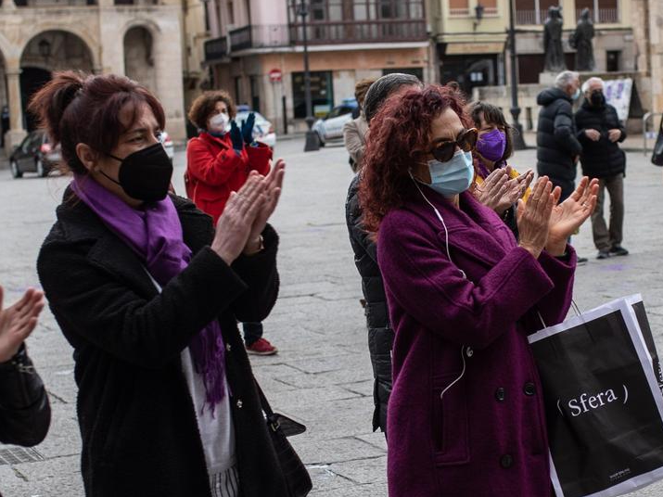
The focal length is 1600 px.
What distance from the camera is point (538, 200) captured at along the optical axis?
3.31 metres

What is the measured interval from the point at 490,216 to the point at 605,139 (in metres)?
9.77

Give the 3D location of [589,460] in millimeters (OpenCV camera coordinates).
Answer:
(564, 464, 3463)

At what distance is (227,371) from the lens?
3.21m

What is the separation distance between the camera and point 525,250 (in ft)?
10.8

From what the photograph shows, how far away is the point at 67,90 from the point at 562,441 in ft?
4.16

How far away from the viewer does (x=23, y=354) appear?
3.03 meters

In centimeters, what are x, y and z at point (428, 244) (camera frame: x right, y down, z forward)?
(21, -1, 338)

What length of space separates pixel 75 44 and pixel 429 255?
52346 millimetres

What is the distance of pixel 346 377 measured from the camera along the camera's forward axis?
9.13 m

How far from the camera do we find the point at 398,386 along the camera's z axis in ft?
11.3

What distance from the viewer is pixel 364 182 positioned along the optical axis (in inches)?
138

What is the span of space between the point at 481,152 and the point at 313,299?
6.37m

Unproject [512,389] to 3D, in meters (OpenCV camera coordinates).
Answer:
(0.38, 0.30, 3.37)

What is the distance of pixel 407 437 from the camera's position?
341cm

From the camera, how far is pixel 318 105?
6199 cm
